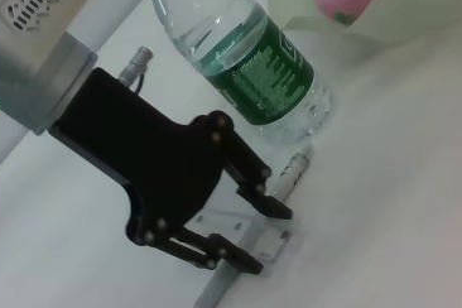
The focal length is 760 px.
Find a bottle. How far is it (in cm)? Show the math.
Location: (213, 22)
Endpoints: (191, 63), (259, 5)
Apparent span = √((259 − 191)² + (63 − 5)²) = 89 px
True span ≈ 5.9 cm
Depth = focal length × true span ÷ apparent span = 760 × 5.9 ÷ 89 = 50.4 cm
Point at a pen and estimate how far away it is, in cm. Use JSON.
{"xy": [225, 274], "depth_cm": 48.6}
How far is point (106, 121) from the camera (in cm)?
40.2
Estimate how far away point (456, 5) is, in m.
0.491
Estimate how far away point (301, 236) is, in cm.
47.1
